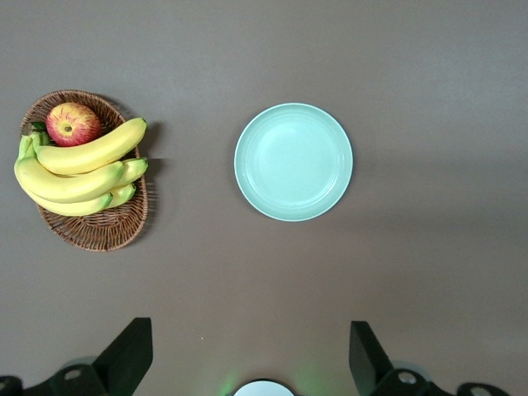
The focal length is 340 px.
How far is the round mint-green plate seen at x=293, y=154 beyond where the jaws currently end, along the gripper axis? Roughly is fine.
17 inches forward.

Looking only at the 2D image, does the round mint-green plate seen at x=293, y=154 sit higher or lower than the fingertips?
In the 2D image, the round mint-green plate seen at x=293, y=154 appears higher than the fingertips.

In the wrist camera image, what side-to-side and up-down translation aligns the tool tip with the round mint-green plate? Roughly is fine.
Translate 2 inches to the right and 5 inches up.

